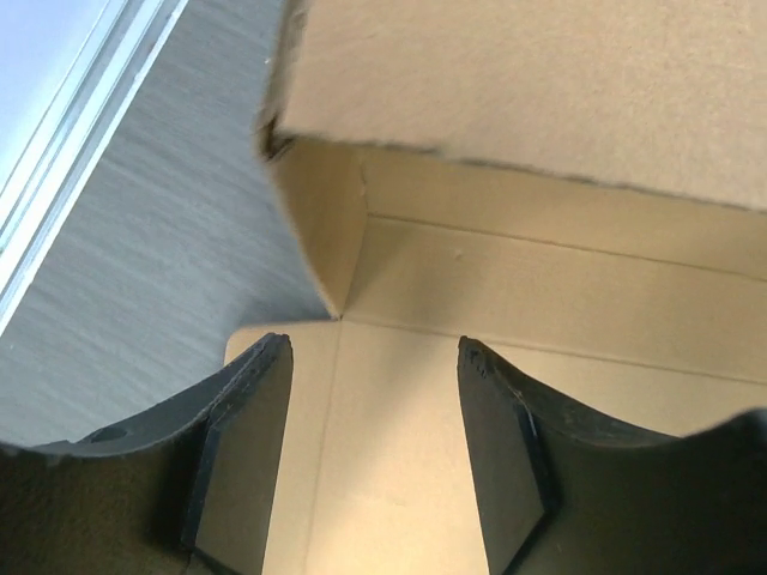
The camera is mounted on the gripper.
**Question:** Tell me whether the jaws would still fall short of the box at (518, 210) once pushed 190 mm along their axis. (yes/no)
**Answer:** No

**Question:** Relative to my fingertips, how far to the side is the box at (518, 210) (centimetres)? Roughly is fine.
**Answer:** Right by 8 cm

